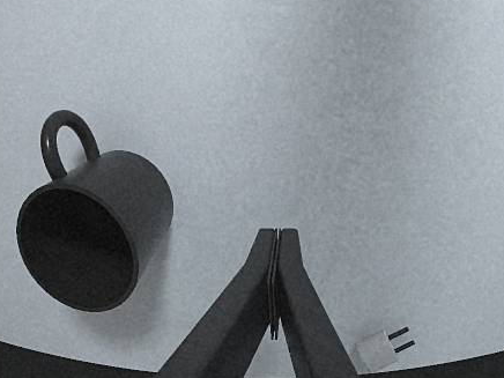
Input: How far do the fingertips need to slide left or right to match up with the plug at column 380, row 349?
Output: 7.2 centimeters right
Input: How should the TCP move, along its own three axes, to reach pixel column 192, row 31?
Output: 6.8 centimeters left, then 7.7 centimeters up, then 13.9 centimeters forward
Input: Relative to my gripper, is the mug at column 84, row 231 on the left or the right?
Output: left
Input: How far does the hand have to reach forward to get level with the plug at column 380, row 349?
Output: 10.5 centimeters
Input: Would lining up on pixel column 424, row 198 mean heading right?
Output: yes
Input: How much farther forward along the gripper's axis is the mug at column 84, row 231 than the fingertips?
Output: 10.1 centimeters
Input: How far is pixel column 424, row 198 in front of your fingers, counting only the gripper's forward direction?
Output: 14.4 centimeters
